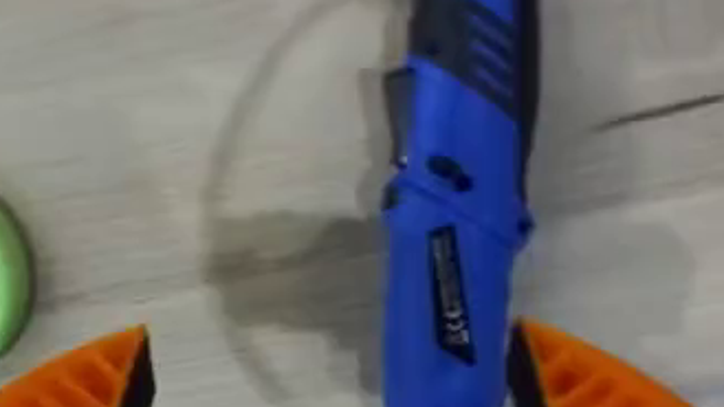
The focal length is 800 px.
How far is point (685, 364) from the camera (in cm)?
33.2
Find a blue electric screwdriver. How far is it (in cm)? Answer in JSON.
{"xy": [454, 190], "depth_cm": 28.3}
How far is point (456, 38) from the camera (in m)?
0.28
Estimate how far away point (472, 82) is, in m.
0.28
